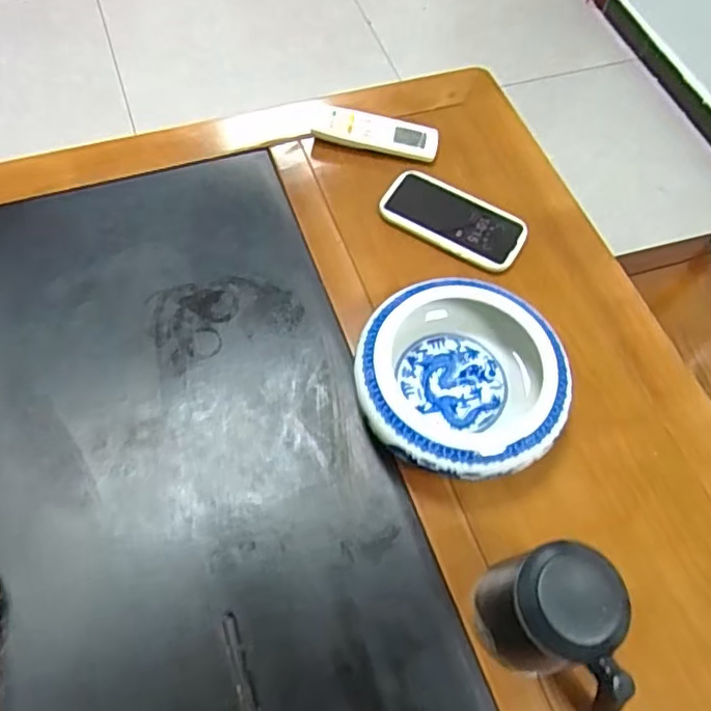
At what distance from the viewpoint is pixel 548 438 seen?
0.557 m

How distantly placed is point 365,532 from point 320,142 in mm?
465

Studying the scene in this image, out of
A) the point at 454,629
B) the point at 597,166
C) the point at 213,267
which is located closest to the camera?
the point at 454,629

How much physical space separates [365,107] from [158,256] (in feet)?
1.042

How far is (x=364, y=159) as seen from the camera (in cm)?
75.5

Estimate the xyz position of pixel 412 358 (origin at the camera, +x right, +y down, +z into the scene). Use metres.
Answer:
(0.058, 0.003, 0.634)

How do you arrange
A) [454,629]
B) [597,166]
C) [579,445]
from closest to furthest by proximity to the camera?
[454,629] < [579,445] < [597,166]

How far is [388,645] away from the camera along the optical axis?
1.766 feet

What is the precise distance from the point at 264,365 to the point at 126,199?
264mm

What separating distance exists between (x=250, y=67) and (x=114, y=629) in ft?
5.187

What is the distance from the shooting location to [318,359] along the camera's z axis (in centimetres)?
64.4

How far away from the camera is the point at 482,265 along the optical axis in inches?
27.20

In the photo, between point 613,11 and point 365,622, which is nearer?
point 365,622

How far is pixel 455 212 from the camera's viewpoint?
0.713 meters

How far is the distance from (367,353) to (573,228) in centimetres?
30.4

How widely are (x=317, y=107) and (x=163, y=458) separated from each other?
459 millimetres

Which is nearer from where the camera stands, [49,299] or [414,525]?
[414,525]

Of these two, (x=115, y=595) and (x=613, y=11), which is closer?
(x=115, y=595)

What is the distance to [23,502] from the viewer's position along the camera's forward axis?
57.1cm

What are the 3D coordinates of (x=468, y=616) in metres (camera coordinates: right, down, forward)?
(0.097, 0.224, 0.544)

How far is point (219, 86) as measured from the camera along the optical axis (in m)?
1.731

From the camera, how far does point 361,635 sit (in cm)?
54.3

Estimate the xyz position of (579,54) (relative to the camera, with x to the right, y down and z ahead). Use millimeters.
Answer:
(630, -846, 1751)
